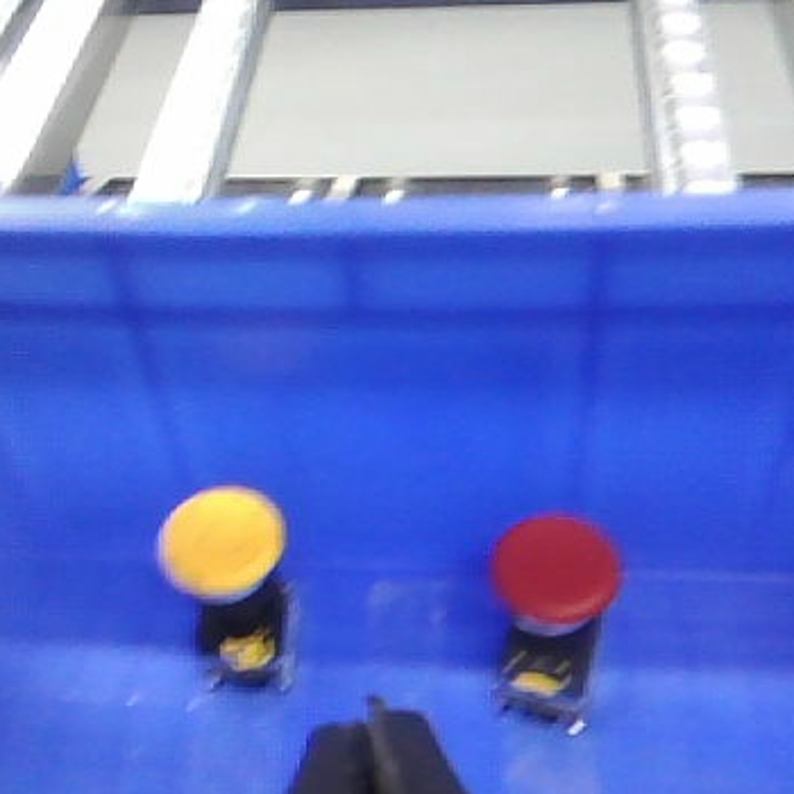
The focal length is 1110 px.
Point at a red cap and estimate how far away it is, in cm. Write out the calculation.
Location: (554, 568)
Opposite edges: (493, 568), (620, 568)
Apparent size = 620 - 493 = 127 px
True size ≈ 3.7 cm
Distance = focal length × true size / apparent size = 1110 × 3.7 / 127 = 32.3 cm
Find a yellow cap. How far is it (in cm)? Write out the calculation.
Location: (223, 541)
Opposite edges: (159, 543), (284, 543)
Apparent size = 284 - 159 = 125 px
True size ≈ 3.9 cm
Distance = focal length × true size / apparent size = 1110 × 3.9 / 125 = 34.6 cm
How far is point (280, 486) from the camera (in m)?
0.395
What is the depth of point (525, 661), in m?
0.355
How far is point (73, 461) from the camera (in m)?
0.395
